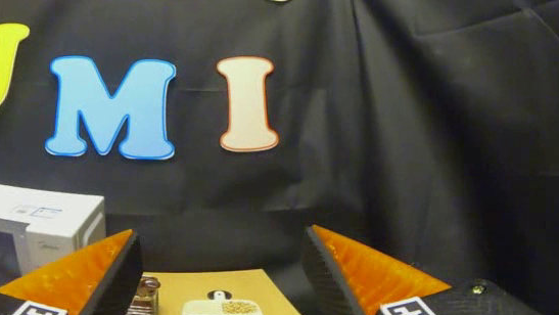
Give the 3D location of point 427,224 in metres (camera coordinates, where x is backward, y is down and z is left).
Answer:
(-0.747, 0.201, -0.370)

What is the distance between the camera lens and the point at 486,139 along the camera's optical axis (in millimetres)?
612

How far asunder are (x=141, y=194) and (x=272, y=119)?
0.44 metres

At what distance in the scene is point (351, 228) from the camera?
938mm

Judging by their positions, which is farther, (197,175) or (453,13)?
(197,175)

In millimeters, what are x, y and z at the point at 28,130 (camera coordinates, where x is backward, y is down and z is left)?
(-674, -50, 654)

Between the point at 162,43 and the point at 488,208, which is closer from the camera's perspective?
the point at 488,208

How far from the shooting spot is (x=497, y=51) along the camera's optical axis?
556 millimetres

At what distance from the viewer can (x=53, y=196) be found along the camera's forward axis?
0.62 meters

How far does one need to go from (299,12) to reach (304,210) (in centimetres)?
69.6

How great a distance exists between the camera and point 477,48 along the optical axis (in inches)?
23.50

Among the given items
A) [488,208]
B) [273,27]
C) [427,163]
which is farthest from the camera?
[273,27]

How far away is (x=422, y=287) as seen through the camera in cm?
10.6

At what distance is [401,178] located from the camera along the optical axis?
31.79 inches

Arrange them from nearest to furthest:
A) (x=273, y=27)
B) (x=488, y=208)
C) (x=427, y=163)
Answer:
1. (x=488, y=208)
2. (x=427, y=163)
3. (x=273, y=27)

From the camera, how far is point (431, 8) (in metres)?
0.69

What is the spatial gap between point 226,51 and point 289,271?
75.7 cm

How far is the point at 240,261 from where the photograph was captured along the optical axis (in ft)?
2.92

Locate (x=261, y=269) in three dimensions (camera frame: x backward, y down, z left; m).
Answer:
(-0.897, 0.369, 0.040)

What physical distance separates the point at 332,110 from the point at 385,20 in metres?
0.34

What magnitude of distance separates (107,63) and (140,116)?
18.9 centimetres

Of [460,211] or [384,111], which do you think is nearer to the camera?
[460,211]

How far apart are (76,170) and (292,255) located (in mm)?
661
